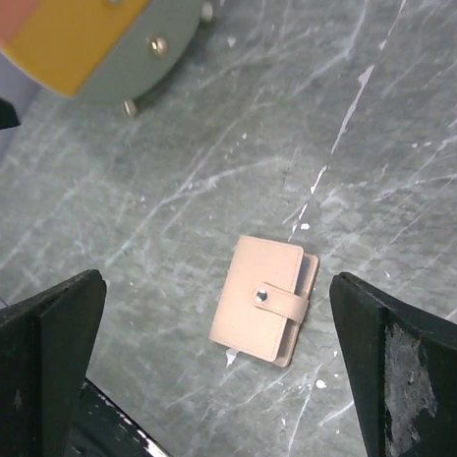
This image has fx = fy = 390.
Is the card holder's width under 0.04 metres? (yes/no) no
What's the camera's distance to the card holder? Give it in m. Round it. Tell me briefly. 0.35 metres or so.
